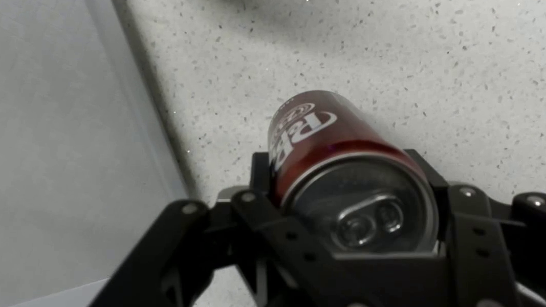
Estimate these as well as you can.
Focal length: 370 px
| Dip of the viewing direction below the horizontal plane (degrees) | 73 |
